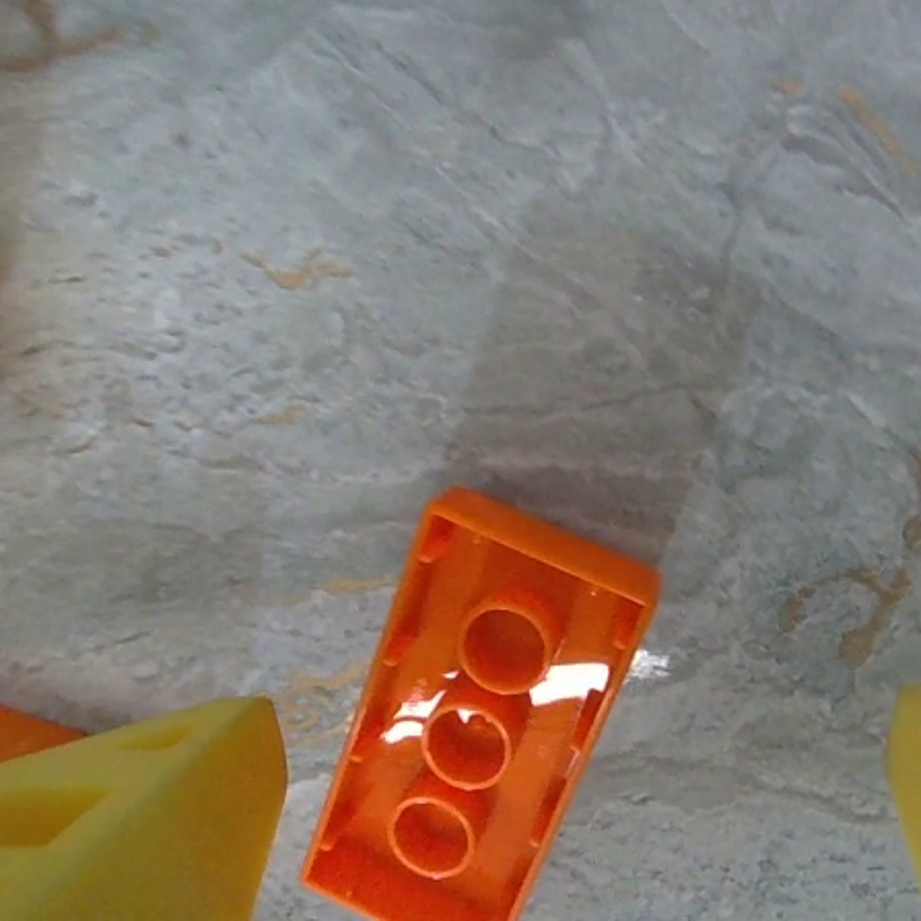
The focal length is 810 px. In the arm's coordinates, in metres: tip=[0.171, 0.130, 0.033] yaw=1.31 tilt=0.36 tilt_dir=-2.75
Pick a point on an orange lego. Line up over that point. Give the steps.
Orange lego: at (483, 715)
Going straight down, the gripper lands at: (613, 666)
Offset right in the image ≈ -0.018 m
Offset up in the image ≈ -0.007 m
Image right, in the arm's axes = (cos(yaw), sin(yaw)) = (cos(1.31), sin(1.31)) = (0.258, 0.966)
Image up, in the arm's axes = (-sin(yaw), cos(yaw)) = (-0.966, 0.258)
Move = offset right × image right + offset up × image up = -0.018 × (0.258, 0.966) + (-0.007) × (-0.966, 0.258) = (0.002, -0.019) m
New position = tip + move = (0.171, 0.130) + (0.002, -0.019) = (0.173, 0.111) m
Distance to move = √(0.002² + (-0.019)²) = 0.019 m
Lined up before the move (within 0.02 m)? 0.019 < 0.02, so yes
